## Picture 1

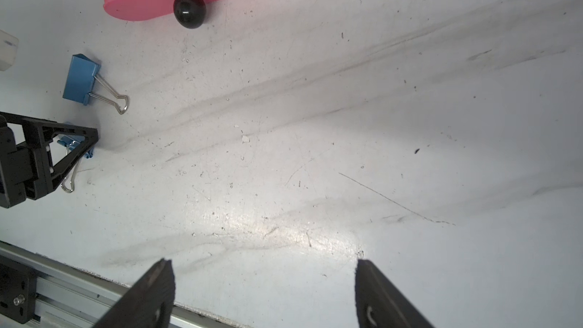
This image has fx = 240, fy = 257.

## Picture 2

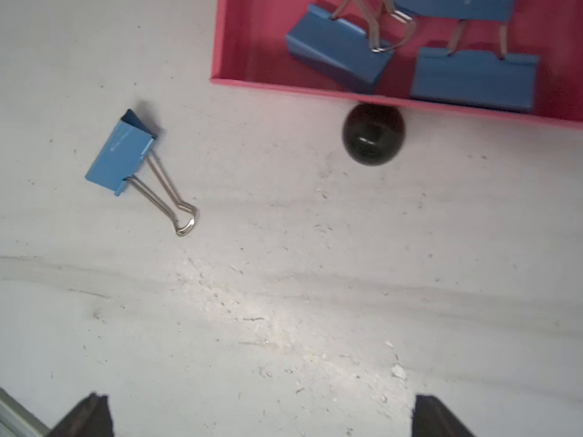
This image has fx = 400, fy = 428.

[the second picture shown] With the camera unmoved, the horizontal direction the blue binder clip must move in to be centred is left.
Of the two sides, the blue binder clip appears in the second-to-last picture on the left.
